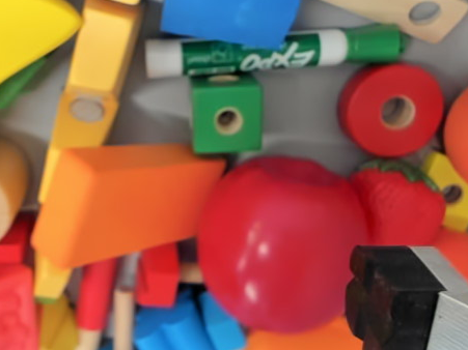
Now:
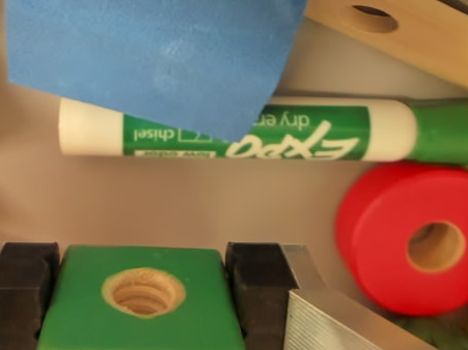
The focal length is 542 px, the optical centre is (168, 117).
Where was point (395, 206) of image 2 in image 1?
[370, 89]
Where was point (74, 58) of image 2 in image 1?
[196, 16]
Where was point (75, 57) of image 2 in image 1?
[197, 16]
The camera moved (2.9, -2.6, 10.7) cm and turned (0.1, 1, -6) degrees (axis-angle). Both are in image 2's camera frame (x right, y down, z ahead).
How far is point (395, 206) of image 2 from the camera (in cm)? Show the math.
Match in image 1: (370, 89)
Lens distortion: small
Without the rotation = (370, 89) rotated by (-0.1, -1, 6) degrees = (361, 111)
Shift in y = 111 - 206 = -95 px
Pixels from centre = 111 - 117 = -6 px
Depth = (focal length * move down - pixels from centre * move ahead) / shift = (542 * (-2.6) - (-6) * 10.7) / (-95) = (-1409.2 - (-64.2)) / (-95) = -1345 / (-95) = 14.2 cm
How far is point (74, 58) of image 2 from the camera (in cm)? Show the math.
Match in image 1: (196, 16)
Lens distortion: small
Without the rotation = (196, 16) rotated by (-0.1, -1, 6) degrees = (197, 20)
Shift in x = 197 - 74 = 123 px
Pixels from centre = 197 - 168 = 29 px
Depth = (focal length * move right - pixels from centre * move ahead) / shift = (542 * 2.9 - 29 * 10.7) / 123 = (1571.8 - 310.3) / 123 = 1261.5 / 123 = 10.3 cm
